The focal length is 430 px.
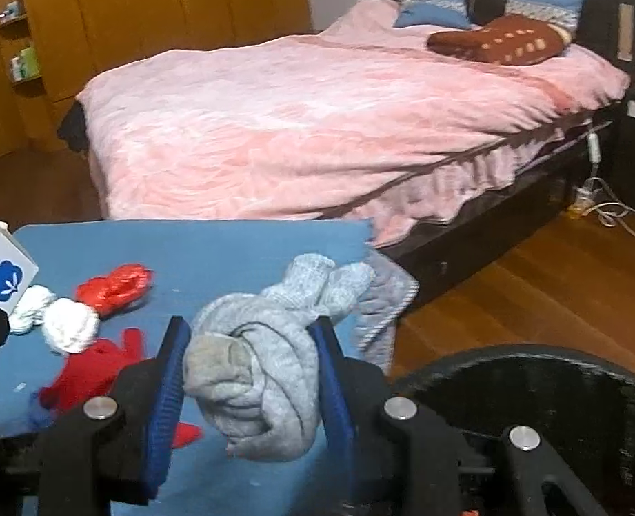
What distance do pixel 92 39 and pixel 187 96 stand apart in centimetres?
214.9

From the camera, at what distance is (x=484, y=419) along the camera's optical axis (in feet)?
1.08

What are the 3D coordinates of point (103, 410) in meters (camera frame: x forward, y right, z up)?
(0.072, -0.041, -0.031)

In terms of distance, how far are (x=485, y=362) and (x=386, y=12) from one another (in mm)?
2376

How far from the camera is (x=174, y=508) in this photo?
24.9 centimetres

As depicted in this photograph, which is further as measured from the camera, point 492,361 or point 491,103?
point 491,103

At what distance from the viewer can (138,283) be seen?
0.41 metres

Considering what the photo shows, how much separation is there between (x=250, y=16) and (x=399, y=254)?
2.94 meters

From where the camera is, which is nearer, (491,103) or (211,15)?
(491,103)

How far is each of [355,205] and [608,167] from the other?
1.32 m

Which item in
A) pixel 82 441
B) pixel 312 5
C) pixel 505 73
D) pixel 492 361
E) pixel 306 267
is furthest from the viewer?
pixel 312 5

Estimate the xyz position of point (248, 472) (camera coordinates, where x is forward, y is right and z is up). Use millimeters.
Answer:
(276, -44, -156)

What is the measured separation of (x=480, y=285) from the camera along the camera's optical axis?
115.8 centimetres

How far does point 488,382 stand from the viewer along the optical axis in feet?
1.07

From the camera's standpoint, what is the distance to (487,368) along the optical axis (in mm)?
325

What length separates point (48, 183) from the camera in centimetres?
217.5

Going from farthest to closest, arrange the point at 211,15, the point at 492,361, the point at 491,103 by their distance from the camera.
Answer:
1. the point at 211,15
2. the point at 491,103
3. the point at 492,361

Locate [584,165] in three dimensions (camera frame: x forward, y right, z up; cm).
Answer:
(133.4, 101.9, 31.7)

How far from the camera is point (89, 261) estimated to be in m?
0.51

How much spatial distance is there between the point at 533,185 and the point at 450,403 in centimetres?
107.4

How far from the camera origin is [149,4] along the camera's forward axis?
2.53 m

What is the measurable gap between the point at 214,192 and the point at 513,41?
130.5 cm

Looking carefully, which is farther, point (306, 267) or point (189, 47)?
point (189, 47)
